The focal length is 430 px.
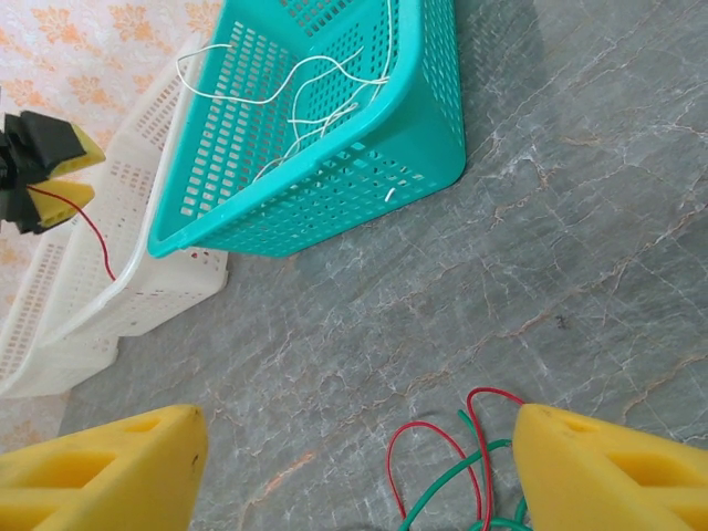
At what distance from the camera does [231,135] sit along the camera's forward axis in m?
0.411

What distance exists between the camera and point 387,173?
0.822 feet

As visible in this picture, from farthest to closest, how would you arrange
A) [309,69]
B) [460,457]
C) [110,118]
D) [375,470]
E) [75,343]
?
[110,118], [75,343], [309,69], [375,470], [460,457]

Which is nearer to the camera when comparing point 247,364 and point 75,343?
point 247,364

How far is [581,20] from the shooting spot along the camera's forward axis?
0.262 meters

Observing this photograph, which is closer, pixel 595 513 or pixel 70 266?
pixel 595 513

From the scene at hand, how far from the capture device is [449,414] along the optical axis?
227mm

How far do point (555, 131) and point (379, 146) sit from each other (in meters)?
0.105

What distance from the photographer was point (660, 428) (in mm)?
164

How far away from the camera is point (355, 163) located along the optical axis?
0.235 meters

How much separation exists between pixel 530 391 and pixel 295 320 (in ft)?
0.639

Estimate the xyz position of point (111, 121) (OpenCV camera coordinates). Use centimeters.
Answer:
(-38.4, -21.9, 66.6)

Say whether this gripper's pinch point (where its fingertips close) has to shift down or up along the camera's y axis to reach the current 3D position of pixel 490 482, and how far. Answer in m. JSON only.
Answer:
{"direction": "down", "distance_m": 0.067}

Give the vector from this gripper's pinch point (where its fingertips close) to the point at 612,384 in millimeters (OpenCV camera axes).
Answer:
(107, 16, 87)

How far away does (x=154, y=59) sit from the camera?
584mm

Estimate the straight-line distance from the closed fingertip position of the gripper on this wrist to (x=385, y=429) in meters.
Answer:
0.170

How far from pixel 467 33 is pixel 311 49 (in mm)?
232

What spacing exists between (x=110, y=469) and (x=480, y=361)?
0.627 feet

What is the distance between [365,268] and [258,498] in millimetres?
178

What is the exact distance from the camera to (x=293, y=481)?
11.17 inches

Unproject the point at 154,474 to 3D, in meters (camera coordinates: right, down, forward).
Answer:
(-0.035, 0.036, 0.073)

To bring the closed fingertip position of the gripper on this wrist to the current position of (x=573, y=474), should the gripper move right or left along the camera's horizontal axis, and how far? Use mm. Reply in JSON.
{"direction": "right", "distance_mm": 35}

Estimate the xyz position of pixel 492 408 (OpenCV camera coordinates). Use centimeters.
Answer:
(6.6, 7.2, 21.2)

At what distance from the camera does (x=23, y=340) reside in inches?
27.18

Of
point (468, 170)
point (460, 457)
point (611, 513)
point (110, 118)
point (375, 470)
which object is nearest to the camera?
point (611, 513)

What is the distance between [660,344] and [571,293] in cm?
4.3

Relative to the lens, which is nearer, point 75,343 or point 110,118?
point 75,343
